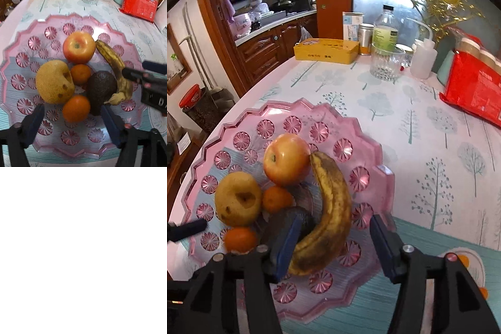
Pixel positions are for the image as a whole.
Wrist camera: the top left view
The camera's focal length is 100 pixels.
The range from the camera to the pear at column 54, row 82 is 13.3 cm.
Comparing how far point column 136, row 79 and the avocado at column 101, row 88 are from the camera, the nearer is point column 136, row 79.
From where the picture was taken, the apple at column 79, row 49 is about 17.2 cm away.
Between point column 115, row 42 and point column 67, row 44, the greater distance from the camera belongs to point column 115, row 42.
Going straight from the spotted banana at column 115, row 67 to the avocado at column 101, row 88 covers 5.7 cm.
